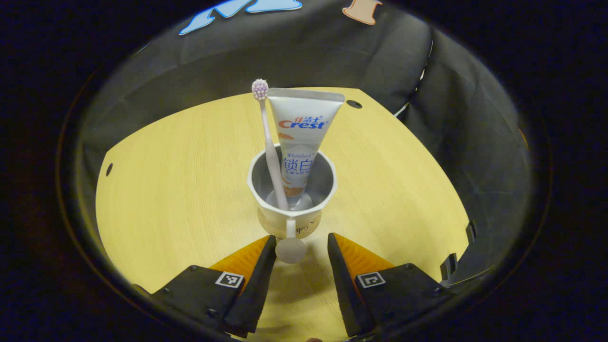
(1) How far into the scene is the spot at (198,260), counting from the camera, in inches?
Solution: Approximately 6.3 in.
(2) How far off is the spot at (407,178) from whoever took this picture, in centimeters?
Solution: Approximately 30.9 cm.
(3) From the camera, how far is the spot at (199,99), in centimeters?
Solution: Approximately 36.4 cm.
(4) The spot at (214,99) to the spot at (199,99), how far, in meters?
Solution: Approximately 0.060 m.
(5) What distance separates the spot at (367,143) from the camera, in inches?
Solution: Approximately 13.8 in.
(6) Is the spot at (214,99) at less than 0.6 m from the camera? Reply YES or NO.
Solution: YES.
